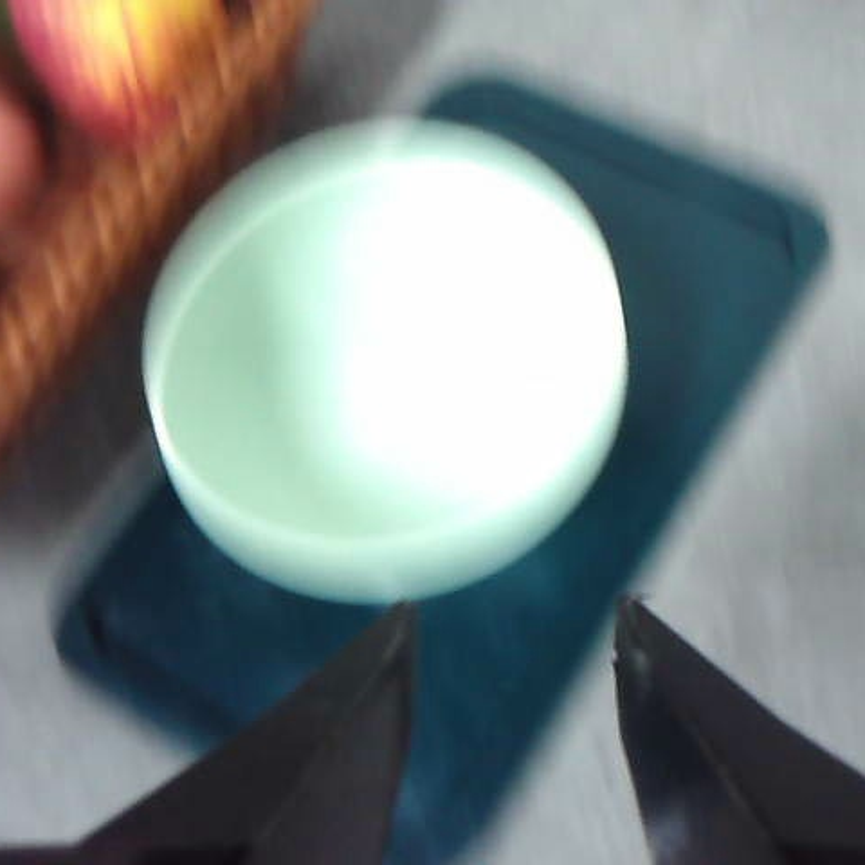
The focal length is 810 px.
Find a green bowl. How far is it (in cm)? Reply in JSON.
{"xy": [386, 332], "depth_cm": 26.4}
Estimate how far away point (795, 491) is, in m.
0.259
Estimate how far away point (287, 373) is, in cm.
26.1
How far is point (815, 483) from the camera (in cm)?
25.9
